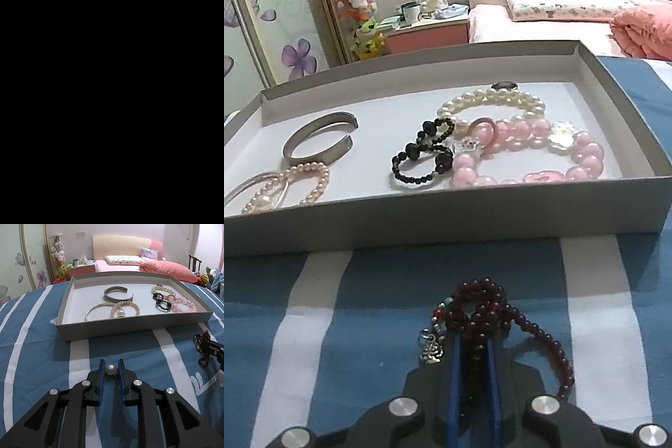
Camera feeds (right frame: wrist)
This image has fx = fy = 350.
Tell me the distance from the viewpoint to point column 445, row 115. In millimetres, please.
236 mm.

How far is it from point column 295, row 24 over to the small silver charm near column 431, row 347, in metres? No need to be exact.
1.97 m.

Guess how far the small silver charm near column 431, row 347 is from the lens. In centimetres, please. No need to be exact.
12 cm.

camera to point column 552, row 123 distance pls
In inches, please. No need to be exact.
8 in.

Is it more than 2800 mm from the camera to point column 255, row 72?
No.

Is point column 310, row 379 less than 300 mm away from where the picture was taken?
Yes.

